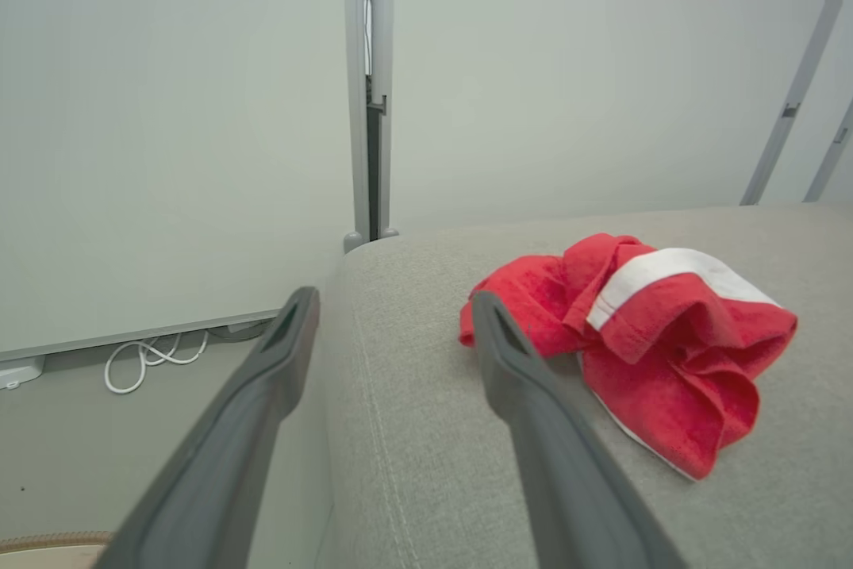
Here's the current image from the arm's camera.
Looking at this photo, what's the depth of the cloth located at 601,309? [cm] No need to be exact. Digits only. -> 23
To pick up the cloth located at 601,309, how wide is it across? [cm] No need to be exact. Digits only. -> 11
